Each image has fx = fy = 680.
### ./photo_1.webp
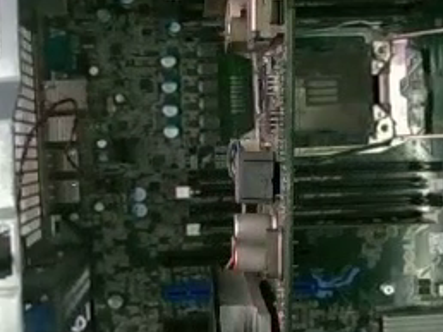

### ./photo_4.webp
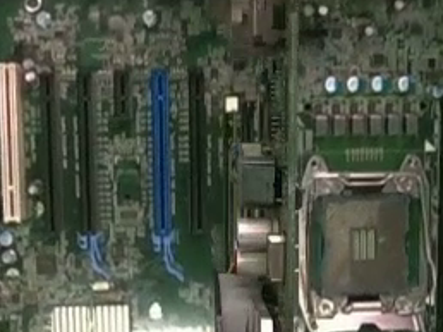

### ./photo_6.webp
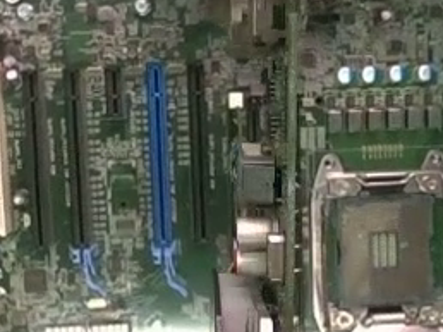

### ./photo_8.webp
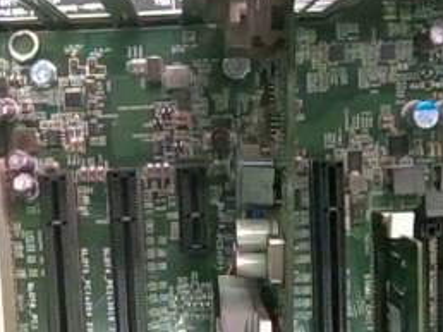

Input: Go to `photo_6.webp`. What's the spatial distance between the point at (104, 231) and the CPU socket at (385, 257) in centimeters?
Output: 14.8 cm.
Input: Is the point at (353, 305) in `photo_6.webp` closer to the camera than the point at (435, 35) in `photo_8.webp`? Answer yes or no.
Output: No.
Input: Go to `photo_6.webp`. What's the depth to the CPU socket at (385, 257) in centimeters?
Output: 35.7 cm.
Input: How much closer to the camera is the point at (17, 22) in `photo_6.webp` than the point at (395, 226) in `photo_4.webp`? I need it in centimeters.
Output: 5.3 cm.
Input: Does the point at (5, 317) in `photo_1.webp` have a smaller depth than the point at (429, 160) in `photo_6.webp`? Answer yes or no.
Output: Yes.
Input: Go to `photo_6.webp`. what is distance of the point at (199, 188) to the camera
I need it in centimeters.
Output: 34.5 cm.
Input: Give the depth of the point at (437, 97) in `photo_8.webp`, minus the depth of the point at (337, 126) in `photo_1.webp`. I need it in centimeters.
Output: -19.7 cm.
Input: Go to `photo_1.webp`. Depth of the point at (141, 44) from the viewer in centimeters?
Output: 40.4 cm.
